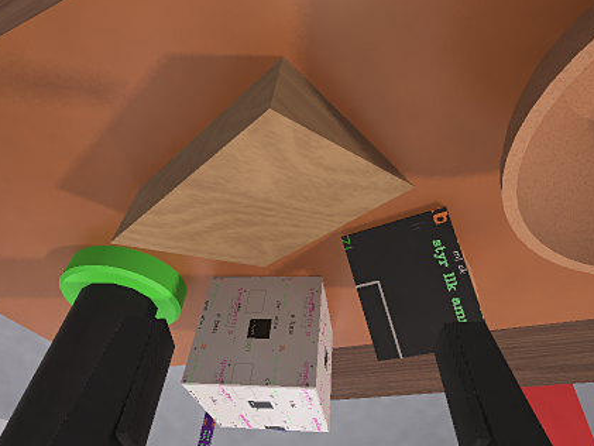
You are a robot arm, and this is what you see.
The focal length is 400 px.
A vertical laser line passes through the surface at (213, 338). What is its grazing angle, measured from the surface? roughly 0°
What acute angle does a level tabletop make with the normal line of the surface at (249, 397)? roughly 90°
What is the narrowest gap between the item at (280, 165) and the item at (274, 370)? roughly 11 millimeters
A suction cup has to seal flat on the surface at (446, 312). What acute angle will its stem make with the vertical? roughly 49°
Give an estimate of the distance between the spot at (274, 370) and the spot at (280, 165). roughly 138 millimeters
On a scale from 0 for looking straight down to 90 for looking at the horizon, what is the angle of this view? roughly 49°
